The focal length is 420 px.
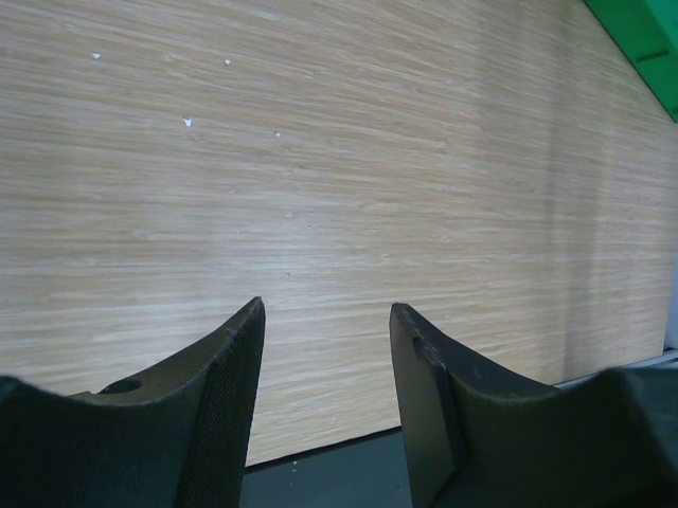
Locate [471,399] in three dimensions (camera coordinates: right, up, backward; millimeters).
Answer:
(20, -22, -64)

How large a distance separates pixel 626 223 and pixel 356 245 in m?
0.455

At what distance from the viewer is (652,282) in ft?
2.118

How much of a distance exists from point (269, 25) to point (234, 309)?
21.3cm

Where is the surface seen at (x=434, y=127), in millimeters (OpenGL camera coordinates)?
(90, 122, -392)

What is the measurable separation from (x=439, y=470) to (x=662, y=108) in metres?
0.732

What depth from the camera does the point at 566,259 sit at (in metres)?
0.523

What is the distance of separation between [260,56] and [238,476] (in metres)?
0.287

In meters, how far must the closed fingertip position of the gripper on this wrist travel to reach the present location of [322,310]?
0.208

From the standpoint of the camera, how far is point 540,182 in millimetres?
480

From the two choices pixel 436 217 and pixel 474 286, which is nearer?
pixel 436 217

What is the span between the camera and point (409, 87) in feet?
1.223

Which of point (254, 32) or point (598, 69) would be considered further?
point (598, 69)

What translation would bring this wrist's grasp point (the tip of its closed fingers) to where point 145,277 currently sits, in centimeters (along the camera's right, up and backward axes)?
(-12.9, 0.4, -13.3)

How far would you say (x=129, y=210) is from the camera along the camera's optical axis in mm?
273

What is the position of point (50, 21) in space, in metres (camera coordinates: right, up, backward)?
(-0.170, 0.138, -0.241)

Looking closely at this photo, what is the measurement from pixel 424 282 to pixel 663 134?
0.490 meters

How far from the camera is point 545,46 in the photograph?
457mm

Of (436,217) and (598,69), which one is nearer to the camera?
(436,217)

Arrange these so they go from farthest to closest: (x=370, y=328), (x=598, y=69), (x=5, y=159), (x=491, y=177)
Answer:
(x=598, y=69) > (x=491, y=177) > (x=370, y=328) > (x=5, y=159)

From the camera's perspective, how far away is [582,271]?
544mm

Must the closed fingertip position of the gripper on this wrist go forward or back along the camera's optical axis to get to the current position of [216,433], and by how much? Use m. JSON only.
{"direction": "back", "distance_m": 0.068}

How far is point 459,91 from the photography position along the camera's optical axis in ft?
1.320

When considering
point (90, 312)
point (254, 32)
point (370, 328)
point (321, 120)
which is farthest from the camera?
point (370, 328)

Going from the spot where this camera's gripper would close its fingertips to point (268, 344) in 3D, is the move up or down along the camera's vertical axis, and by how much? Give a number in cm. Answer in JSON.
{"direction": "down", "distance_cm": 5.3}

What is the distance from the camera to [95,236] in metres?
0.265

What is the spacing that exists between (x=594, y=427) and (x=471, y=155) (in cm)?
41.3
